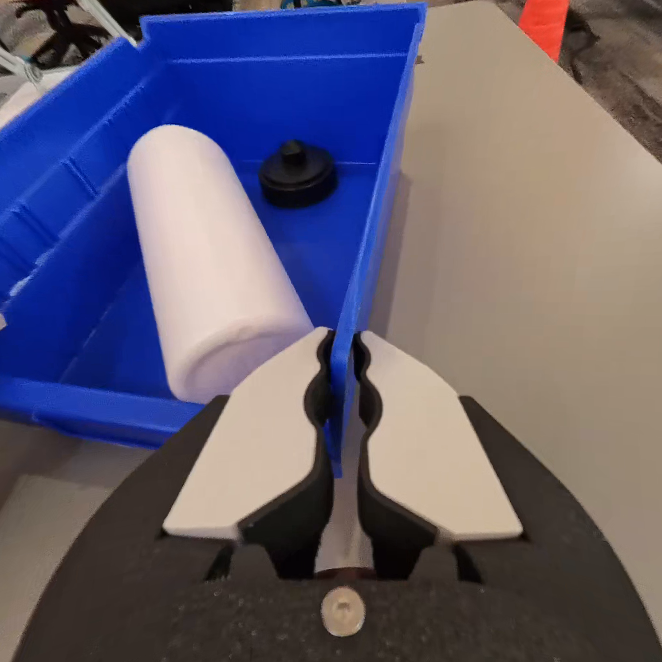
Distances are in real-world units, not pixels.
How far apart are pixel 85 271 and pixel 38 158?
65mm

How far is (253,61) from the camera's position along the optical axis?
29.6 centimetres

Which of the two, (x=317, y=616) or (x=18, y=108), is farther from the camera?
(x=18, y=108)

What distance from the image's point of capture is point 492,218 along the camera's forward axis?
27.4 centimetres

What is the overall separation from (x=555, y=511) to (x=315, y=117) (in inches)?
12.88

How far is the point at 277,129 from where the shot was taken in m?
0.33

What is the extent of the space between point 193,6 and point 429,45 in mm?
1557

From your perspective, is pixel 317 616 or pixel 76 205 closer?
pixel 317 616

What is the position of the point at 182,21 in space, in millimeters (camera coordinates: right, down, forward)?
(-107, -222, 291)

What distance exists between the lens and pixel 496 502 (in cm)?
6.4

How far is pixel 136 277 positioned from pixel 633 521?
33.2 cm

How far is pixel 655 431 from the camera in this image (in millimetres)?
165

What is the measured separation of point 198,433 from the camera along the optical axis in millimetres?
82

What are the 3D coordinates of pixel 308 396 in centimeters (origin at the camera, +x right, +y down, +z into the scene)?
(-0.5, 1.8, 9.3)

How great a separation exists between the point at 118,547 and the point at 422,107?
1.452 feet

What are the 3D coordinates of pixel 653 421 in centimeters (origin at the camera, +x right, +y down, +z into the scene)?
(16.3, 4.7, 16.8)

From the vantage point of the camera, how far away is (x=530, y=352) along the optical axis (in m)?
0.20

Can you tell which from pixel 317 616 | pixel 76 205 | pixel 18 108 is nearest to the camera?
pixel 317 616

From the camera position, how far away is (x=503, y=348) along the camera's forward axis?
206mm

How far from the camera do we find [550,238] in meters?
0.25

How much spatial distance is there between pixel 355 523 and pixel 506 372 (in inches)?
4.59

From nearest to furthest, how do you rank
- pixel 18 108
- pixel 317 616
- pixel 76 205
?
pixel 317 616 < pixel 76 205 < pixel 18 108
